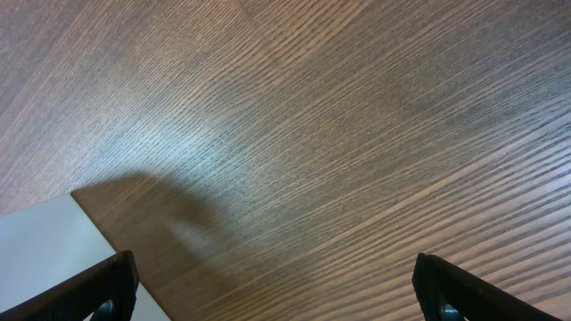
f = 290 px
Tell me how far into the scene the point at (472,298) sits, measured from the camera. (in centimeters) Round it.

Its depth is about 7 centimeters.

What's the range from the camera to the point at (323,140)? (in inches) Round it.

It's about 8 inches away.

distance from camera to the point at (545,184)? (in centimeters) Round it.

Close to 18 centimeters.

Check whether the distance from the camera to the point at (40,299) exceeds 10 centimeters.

No.

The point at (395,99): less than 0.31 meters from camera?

Yes.

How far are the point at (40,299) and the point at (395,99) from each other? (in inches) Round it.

I get 8 inches.

